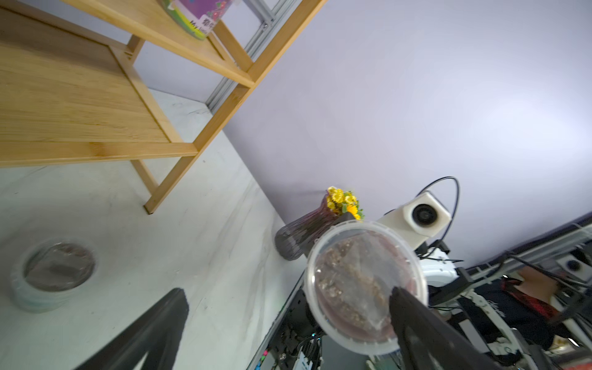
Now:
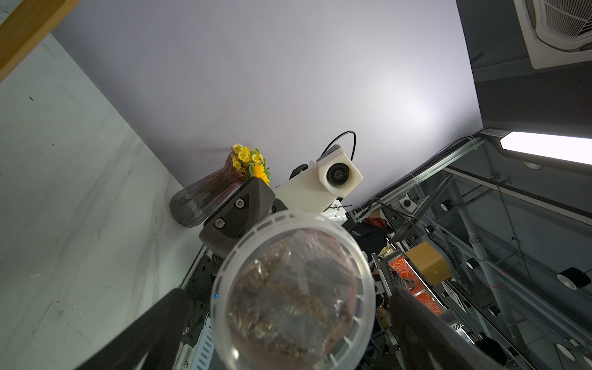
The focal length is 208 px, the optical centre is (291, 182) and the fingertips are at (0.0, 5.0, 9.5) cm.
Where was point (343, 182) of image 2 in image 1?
[429, 222]
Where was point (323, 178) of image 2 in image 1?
[407, 216]
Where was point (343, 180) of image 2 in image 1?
[430, 220]
